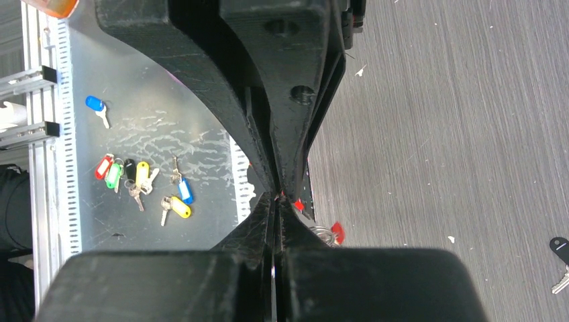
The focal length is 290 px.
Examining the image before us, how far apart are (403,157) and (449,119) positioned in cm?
8.3

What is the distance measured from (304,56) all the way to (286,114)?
3.2 centimetres

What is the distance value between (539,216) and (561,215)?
0.025 metres

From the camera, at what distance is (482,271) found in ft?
1.299

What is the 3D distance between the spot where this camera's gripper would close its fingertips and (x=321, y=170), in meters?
0.315

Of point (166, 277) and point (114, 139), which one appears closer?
point (166, 277)

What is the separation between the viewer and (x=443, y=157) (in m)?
0.415

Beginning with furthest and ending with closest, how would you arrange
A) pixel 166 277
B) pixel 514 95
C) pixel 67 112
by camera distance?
pixel 67 112 → pixel 514 95 → pixel 166 277

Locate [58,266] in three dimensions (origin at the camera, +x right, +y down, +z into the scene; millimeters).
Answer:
(-444, 203, 571)

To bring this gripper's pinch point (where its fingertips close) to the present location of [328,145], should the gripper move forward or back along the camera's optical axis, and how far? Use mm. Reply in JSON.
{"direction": "forward", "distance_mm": 307}

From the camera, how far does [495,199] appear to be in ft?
1.300

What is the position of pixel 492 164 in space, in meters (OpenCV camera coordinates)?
(0.295, -0.001, 0.399)

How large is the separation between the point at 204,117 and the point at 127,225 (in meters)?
0.250

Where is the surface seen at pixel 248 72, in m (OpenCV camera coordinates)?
(-0.011, -0.032, 0.101)

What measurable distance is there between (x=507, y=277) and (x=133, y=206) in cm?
60.4

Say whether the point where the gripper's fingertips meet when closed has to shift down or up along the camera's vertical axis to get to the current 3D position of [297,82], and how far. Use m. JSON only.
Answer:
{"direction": "up", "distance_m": 0.043}

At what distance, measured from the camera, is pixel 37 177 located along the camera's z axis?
59.9cm

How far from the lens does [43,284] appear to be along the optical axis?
0.581m

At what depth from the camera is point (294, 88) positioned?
9.3 centimetres

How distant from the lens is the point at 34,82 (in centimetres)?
58.4

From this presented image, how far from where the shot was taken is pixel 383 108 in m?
0.439

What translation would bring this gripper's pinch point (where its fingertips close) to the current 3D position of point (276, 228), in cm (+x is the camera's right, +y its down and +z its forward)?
(0.2, 0.4, -5.1)

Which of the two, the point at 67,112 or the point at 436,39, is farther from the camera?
the point at 67,112

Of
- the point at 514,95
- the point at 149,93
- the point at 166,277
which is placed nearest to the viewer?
the point at 166,277

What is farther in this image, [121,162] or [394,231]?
[121,162]

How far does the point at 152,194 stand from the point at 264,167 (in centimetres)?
45.7

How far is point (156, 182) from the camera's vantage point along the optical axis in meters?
0.526
